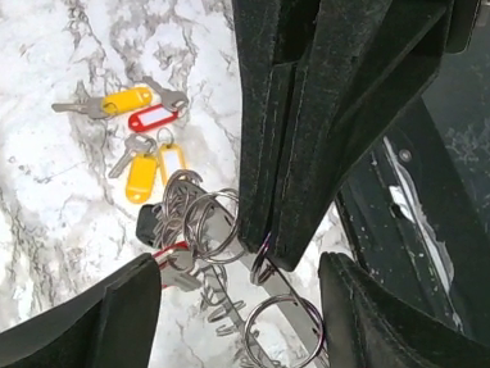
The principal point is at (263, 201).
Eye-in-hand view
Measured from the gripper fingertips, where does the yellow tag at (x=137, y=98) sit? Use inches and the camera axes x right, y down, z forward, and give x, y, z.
(-4.5, -4.6, 13.1)

